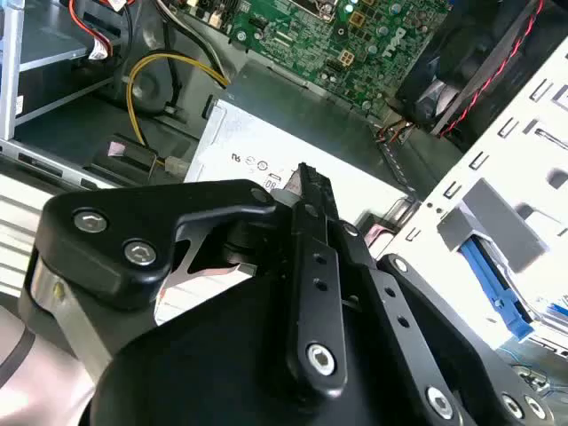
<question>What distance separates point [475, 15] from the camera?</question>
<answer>Close to 21.5 cm.</answer>
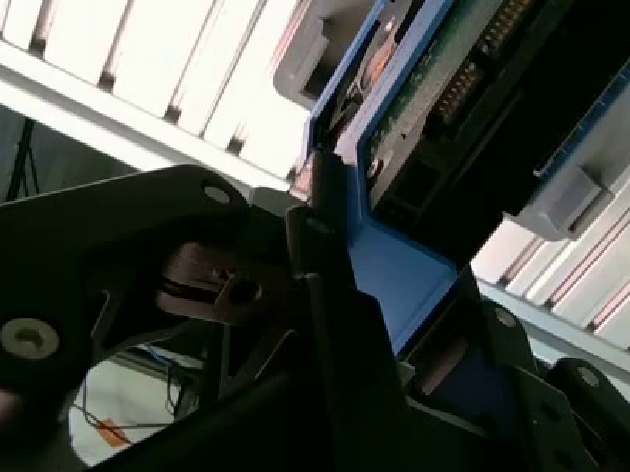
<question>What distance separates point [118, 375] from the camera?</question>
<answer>Close to 135.2 cm.</answer>
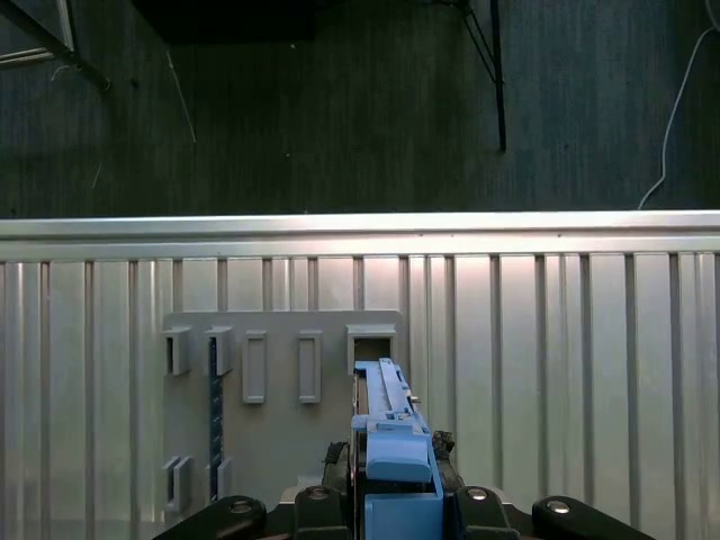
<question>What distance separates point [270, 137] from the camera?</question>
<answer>Close to 121.9 cm.</answer>
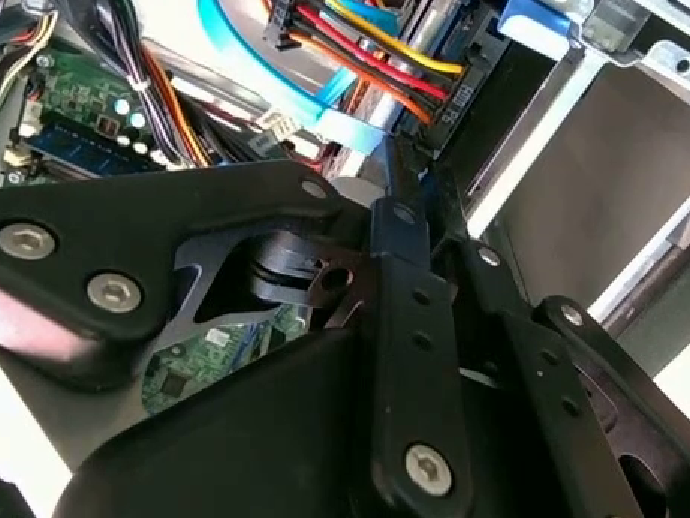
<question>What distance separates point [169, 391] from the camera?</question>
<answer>Close to 41.2 cm.</answer>
